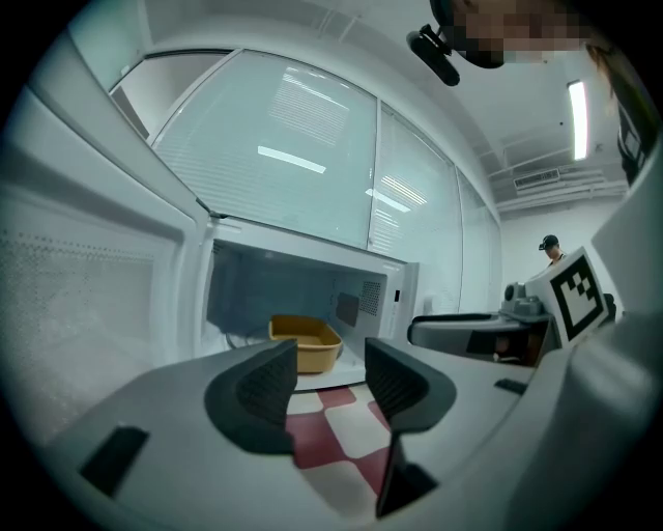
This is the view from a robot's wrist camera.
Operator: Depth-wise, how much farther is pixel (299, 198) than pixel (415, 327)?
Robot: approx. 45.8 cm
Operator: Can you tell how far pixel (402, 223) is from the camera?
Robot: approx. 83.7 cm
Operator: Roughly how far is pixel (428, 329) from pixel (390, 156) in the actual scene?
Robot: approx. 106.6 cm
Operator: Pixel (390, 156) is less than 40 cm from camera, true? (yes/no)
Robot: no
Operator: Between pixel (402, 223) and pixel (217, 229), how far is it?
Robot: approx. 88.3 cm
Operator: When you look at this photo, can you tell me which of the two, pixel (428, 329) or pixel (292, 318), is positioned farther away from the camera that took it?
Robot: pixel (292, 318)
